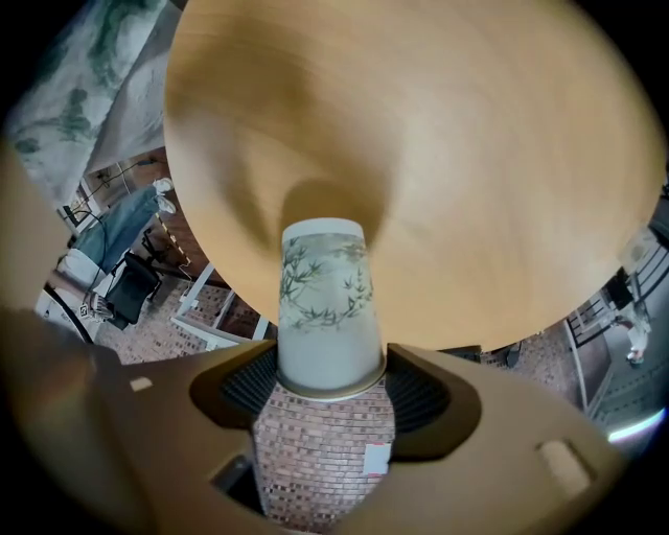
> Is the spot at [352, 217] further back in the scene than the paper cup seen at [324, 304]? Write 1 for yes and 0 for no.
1
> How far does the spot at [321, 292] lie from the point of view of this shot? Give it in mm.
76
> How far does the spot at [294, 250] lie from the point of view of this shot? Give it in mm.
85
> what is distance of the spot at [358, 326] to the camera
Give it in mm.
75
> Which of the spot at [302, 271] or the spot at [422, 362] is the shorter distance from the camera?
spot at [422, 362]
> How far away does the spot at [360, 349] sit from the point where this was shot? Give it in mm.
73
